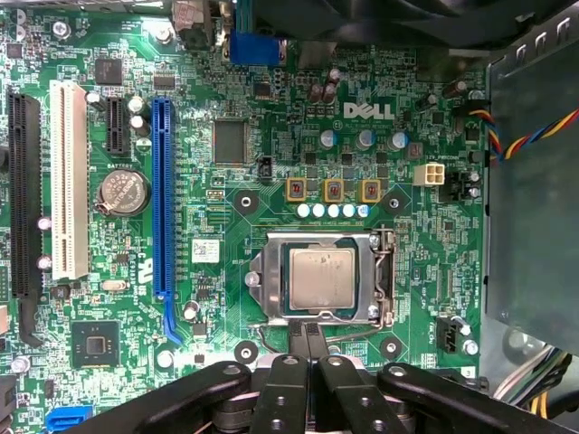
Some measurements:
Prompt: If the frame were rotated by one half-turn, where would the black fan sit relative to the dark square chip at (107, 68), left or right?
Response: left

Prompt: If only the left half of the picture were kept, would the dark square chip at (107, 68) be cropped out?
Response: no

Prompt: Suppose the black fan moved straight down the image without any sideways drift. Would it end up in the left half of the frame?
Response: no

